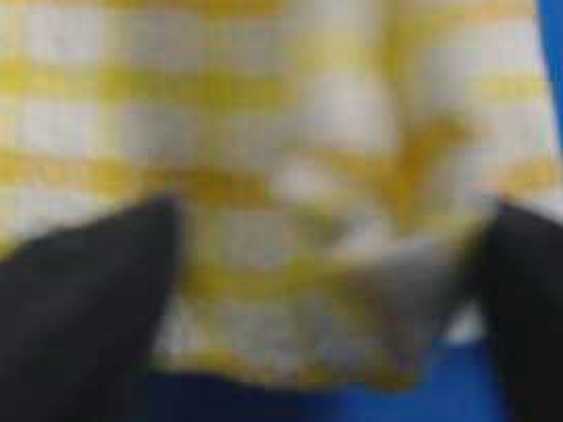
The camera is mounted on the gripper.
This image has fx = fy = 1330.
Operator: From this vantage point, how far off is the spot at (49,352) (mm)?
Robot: 116 millimetres
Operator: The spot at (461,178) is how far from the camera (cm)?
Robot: 15.2 centimetres
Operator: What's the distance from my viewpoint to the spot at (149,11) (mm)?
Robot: 184 millimetres
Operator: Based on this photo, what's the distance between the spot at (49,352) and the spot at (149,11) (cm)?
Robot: 7.9 centimetres
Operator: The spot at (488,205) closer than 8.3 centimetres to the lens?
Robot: no
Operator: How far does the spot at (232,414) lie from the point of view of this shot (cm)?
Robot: 18.0 centimetres
